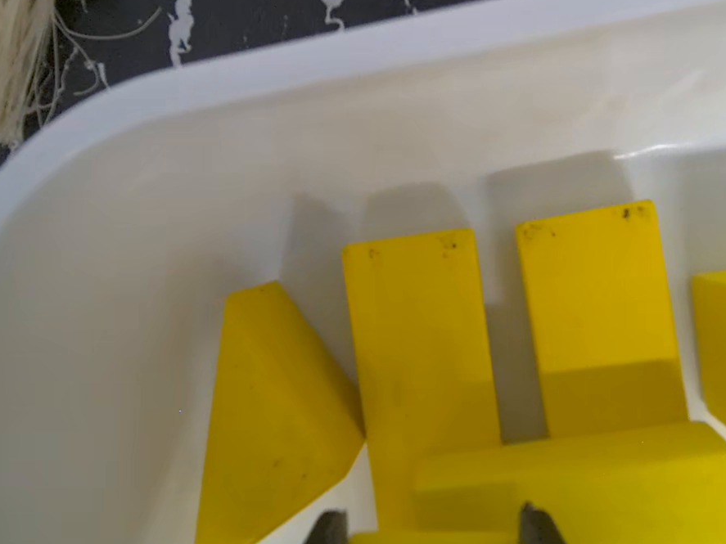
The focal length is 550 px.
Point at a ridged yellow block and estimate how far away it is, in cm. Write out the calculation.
Pixel: (413, 279)
Opposite edges: (361, 389), (491, 371)
Apparent size = √((491 - 361)² + (389 - 371)²) = 131 px
Physical size ≈ 2.8 cm
Depth = focal length × physical size / apparent size = 550 × 2.8 / 131 = 11.8 cm
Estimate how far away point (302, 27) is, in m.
0.137
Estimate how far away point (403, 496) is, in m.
0.118
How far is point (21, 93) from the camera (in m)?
0.138
